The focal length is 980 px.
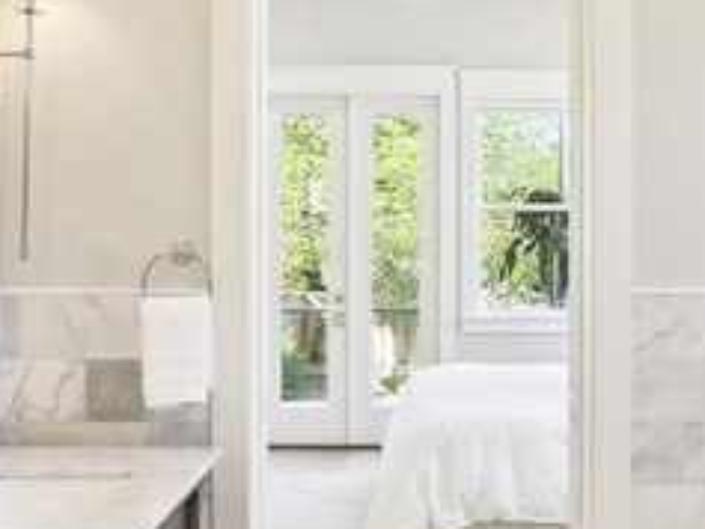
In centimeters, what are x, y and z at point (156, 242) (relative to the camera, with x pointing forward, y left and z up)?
(240, 47, 5)

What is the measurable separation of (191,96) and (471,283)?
398 cm

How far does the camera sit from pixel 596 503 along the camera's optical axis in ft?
7.62

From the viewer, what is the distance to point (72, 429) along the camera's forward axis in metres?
2.40

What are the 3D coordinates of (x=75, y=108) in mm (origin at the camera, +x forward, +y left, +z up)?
(2423, 657, 373)

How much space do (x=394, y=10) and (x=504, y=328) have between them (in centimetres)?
211

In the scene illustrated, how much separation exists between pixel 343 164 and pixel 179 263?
12.8ft

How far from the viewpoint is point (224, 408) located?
2.36 metres

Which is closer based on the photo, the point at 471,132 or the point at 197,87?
the point at 197,87

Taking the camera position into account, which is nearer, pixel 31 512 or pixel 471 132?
pixel 31 512

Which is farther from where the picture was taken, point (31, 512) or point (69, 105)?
point (69, 105)

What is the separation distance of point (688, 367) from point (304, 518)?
271 cm

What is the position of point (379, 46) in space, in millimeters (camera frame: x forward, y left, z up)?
(6215, -181, 1366)

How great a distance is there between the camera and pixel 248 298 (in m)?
2.37

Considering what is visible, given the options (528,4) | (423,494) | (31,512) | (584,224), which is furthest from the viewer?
(528,4)

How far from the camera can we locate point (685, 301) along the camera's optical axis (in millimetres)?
2329

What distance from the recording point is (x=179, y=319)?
2.22 meters

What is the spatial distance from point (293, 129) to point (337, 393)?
5.59 ft

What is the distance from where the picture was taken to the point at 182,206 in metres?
2.40

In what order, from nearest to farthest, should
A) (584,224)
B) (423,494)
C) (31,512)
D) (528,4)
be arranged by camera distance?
(31,512)
(584,224)
(423,494)
(528,4)

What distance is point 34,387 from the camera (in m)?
2.41

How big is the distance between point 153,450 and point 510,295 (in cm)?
418

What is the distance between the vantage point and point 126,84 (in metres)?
2.41
